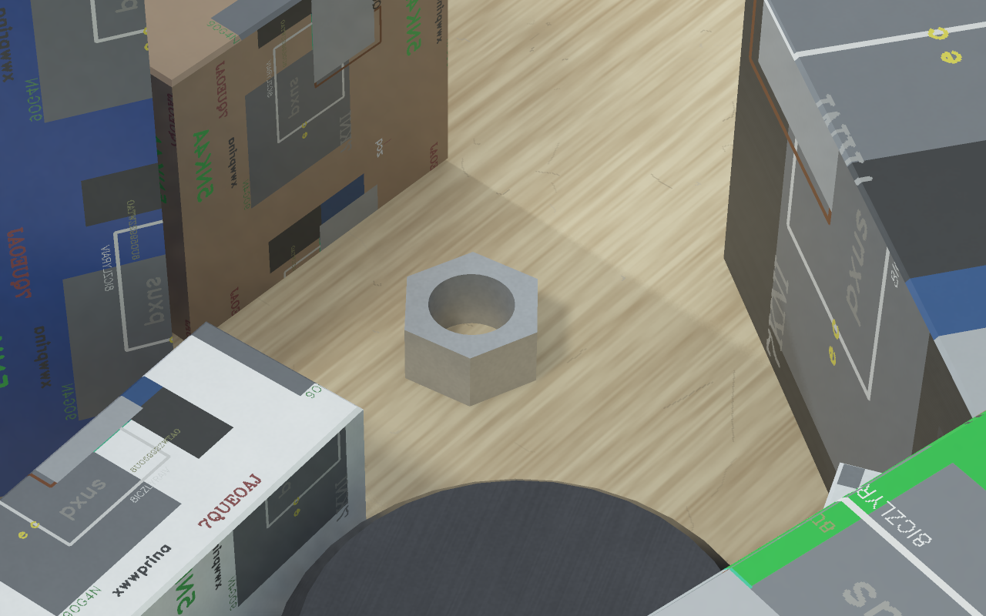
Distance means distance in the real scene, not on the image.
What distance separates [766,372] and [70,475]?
15.1 cm

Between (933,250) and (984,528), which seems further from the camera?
(933,250)

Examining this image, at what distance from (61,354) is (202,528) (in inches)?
2.35

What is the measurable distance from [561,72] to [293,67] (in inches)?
3.83

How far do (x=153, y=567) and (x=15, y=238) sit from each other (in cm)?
6.7

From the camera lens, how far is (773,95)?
60.4cm

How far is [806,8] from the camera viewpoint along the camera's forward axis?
1.957 ft

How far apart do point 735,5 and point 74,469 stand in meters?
0.225

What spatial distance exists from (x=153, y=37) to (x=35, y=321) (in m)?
0.059

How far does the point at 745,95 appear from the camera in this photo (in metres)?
0.622

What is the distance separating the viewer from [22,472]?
608 mm

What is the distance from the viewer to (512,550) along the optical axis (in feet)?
1.826

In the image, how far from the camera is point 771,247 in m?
0.623

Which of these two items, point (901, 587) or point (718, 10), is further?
point (718, 10)

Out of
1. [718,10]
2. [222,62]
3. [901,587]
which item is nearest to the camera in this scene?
[901,587]

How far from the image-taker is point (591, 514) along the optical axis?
563mm

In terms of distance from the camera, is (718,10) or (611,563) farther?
(718,10)

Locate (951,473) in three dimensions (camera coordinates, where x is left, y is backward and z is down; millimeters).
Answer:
(-44, -313, 16)

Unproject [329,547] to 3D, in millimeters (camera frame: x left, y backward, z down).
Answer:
(28, -562, 42)

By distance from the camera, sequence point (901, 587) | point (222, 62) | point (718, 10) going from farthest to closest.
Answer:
point (718, 10) > point (222, 62) > point (901, 587)

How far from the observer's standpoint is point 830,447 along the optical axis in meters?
0.606

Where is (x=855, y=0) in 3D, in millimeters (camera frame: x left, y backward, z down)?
(-67, -598, -57)

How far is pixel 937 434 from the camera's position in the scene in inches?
21.38
